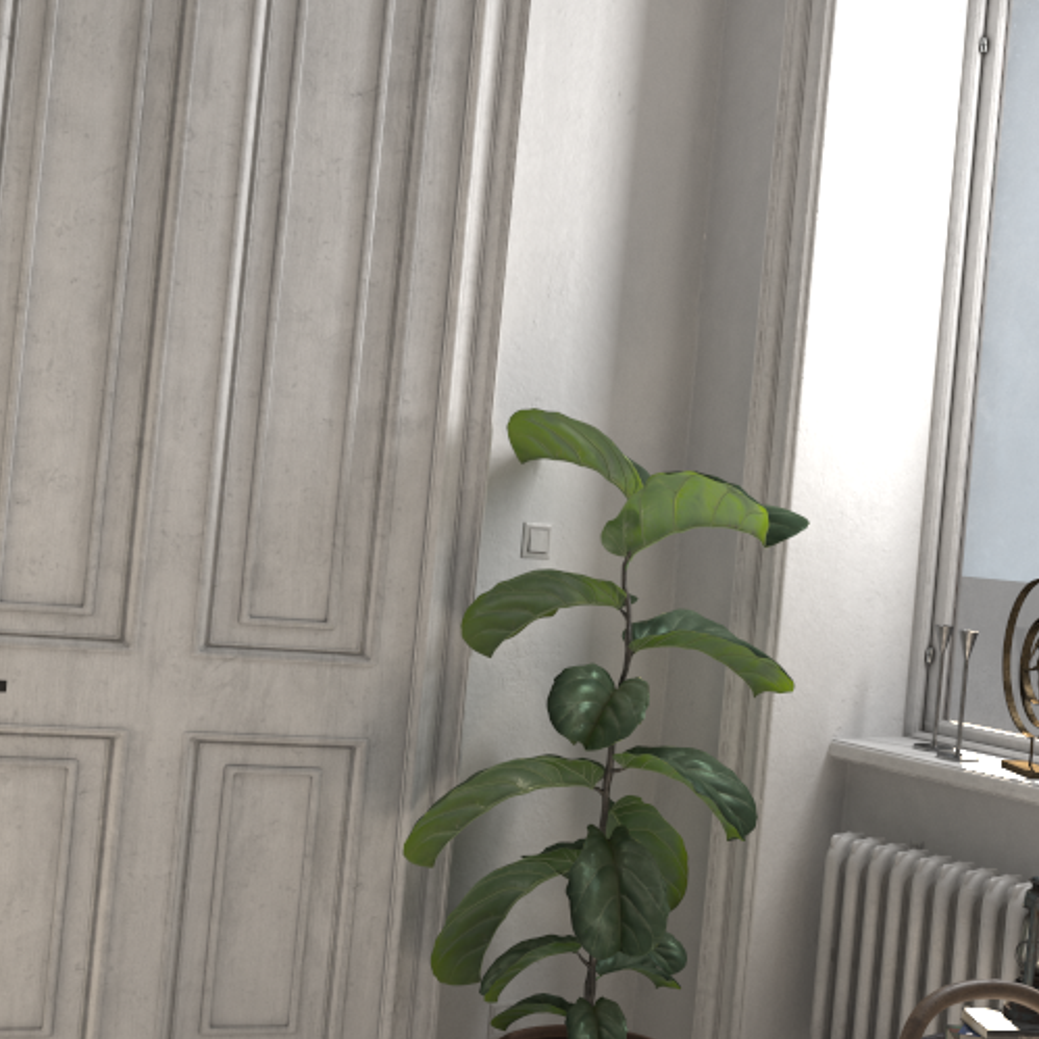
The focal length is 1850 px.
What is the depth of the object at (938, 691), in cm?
427.4
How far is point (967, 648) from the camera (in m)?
4.10
